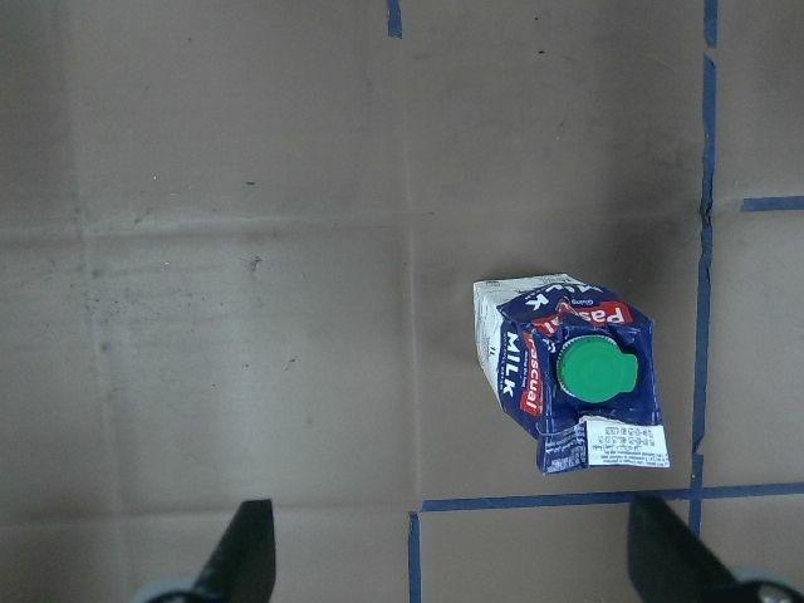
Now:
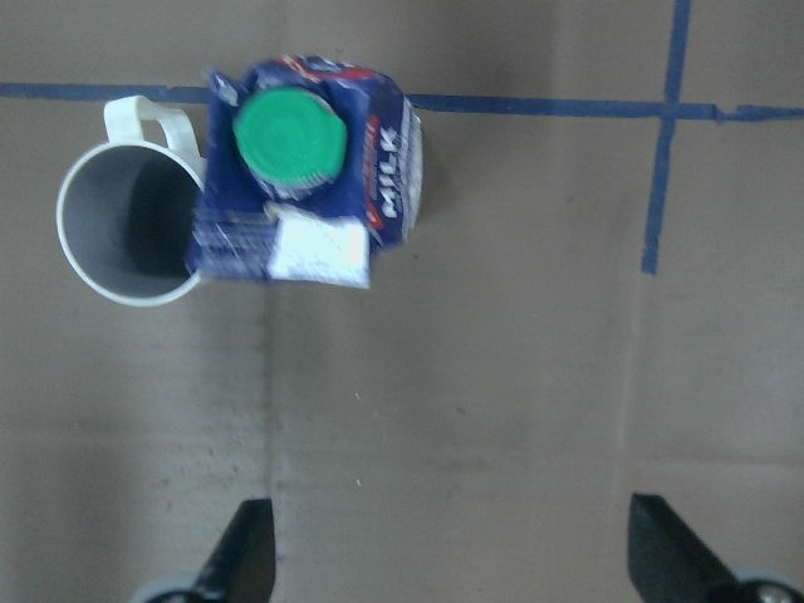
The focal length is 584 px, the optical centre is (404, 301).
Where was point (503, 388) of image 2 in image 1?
[284, 158]
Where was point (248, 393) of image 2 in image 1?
[53, 186]
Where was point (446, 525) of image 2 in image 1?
[251, 298]
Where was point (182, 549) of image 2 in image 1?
[10, 348]
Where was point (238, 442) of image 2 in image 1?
[49, 235]
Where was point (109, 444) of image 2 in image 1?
out of view
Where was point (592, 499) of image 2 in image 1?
[379, 258]
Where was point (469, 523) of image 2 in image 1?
[271, 293]
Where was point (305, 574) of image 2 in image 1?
[127, 361]
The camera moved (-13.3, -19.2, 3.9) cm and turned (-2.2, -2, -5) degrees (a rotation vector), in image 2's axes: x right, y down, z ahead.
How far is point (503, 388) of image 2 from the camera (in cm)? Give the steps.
Match in image 1: (284, 158)
Lens distortion: small
Without the rotation = (284, 158) rotated by (2.2, 2, 5) degrees = (318, 126)
Parallax in y = 126 − 388 = -262 px
Pixels from centre = 126 − 301 = -175 px
Depth = (focal length × move down − pixels from centre × move ahead) / parallax = (584 × (-19.2) − (-175) × 3.9) / (-262) = (-11212.8 − (-682.5)) / (-262) = -10530.3 / (-262) = 40.2 cm
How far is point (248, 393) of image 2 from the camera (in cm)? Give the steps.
Match in image 1: (53, 186)
Lens distortion: small
Without the rotation = (53, 186) rotated by (2.2, 2, 5) degrees = (89, 136)
Parallax in y = 136 − 393 = -257 px
Pixels from centre = 136 − 301 = -165 px
Depth = (focal length × move down − pixels from centre × move ahead) / parallax = (584 × (-19.2) − (-165) × 3.9) / (-257) = (-11212.8 − (-643.5)) / (-257) = -10569.3 / (-257) = 41.1 cm
